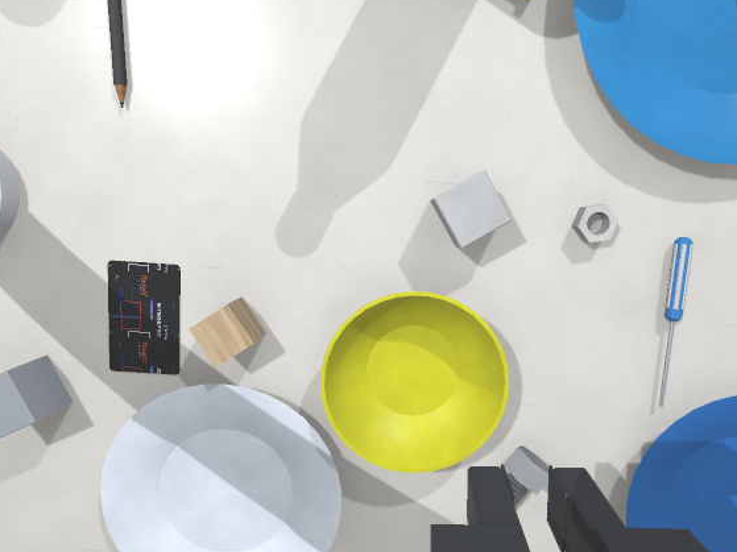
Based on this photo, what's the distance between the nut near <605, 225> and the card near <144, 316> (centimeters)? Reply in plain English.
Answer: approx 35.2 cm
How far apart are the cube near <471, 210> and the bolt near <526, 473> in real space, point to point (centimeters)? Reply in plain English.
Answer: Best guess: 19.7 cm.
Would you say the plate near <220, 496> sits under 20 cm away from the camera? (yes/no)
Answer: no
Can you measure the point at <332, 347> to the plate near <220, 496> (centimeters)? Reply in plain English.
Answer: Estimated: 16.4 cm.
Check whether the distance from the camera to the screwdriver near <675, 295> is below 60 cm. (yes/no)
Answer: yes
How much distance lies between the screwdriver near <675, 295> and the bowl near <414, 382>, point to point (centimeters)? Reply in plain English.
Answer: 20.4 cm or so.
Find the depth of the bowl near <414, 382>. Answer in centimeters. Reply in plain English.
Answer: That's 37.5 cm.
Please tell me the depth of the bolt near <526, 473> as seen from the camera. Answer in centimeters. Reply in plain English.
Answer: 35.0 cm, roughly.
